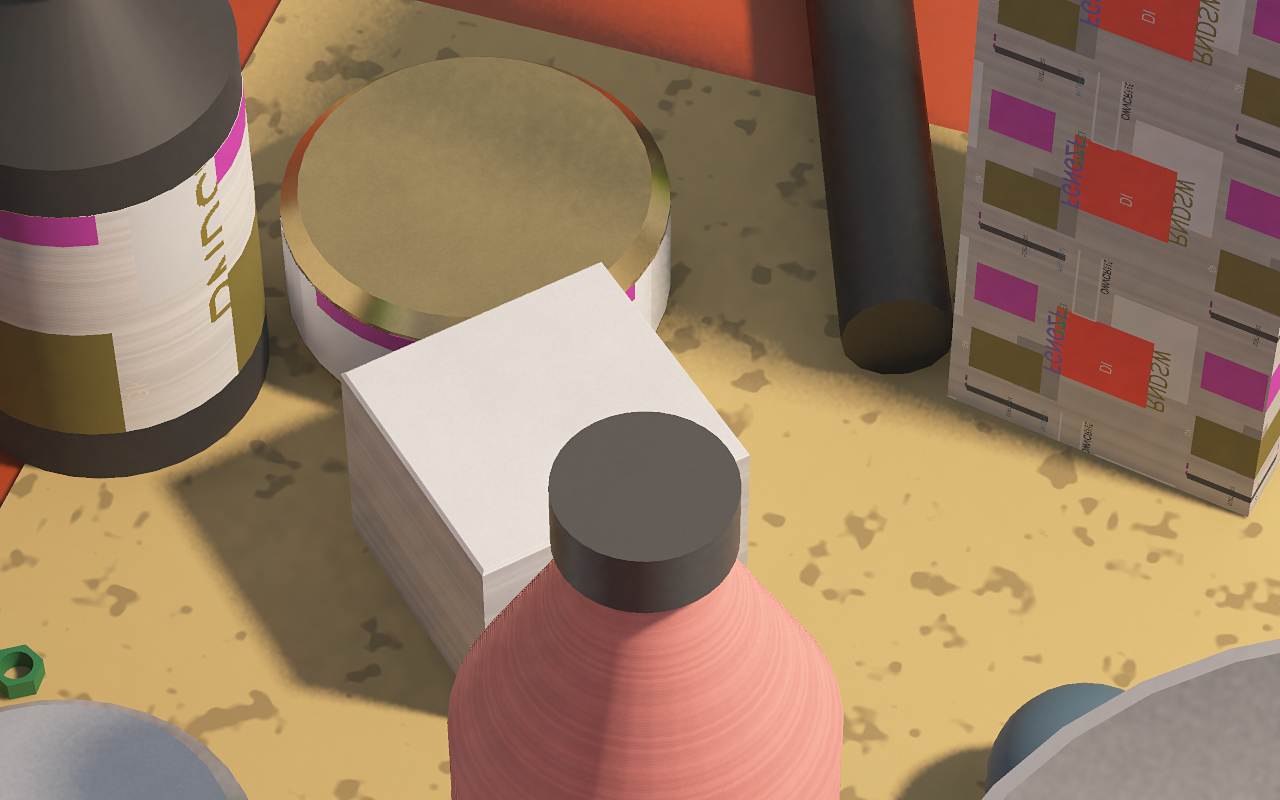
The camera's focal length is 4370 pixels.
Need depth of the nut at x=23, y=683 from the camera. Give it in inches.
35.4 inches.

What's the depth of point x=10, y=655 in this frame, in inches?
35.6 inches.

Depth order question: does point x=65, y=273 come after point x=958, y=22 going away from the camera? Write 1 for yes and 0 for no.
0

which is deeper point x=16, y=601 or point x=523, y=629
Point x=16, y=601.

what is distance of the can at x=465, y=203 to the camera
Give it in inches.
37.1 inches.

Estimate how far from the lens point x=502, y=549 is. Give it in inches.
33.9 inches.

